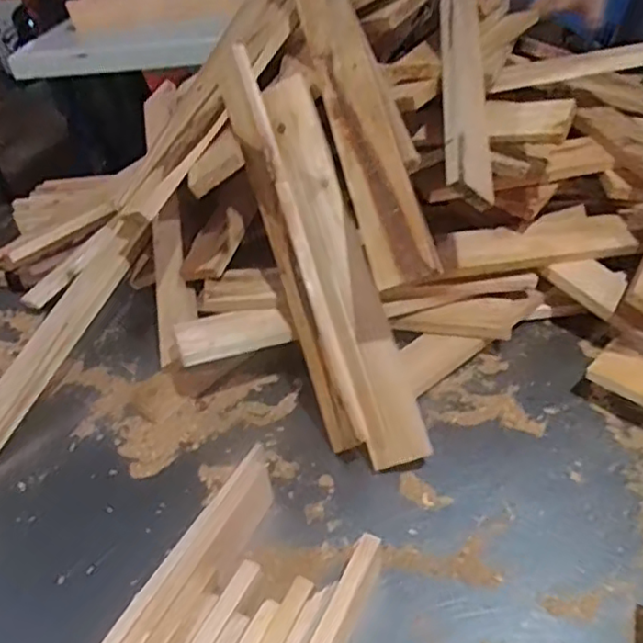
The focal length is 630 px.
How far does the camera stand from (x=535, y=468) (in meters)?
0.743

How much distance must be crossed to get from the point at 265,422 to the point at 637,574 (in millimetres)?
465

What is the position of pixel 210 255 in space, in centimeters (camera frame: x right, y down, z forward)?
(-15.6, -9.2, 89.2)

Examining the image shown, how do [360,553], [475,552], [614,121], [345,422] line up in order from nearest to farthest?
1. [360,553]
2. [475,552]
3. [345,422]
4. [614,121]

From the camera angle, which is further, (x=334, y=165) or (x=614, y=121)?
(x=614, y=121)

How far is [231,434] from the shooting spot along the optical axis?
840 millimetres

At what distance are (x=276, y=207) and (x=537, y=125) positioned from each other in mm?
360

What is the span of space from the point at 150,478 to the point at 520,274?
576 millimetres

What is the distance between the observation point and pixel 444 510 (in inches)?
28.13

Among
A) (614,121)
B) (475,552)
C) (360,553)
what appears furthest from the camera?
(614,121)

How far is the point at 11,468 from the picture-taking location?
835 mm

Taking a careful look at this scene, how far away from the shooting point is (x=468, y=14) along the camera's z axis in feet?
2.881

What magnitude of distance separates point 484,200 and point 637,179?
337 mm

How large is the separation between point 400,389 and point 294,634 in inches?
11.87

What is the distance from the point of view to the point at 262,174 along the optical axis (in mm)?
787

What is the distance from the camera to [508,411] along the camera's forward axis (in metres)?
0.819

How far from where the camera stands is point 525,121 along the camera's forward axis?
0.827 m

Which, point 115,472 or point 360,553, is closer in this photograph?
point 360,553

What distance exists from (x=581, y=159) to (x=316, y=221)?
1.479 ft

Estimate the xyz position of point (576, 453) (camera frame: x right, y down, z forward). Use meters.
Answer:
(0.305, 0.158, 0.758)

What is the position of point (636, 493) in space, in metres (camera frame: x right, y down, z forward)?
(0.352, 0.193, 0.710)

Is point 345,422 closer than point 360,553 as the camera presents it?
No

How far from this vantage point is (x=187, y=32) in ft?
5.788
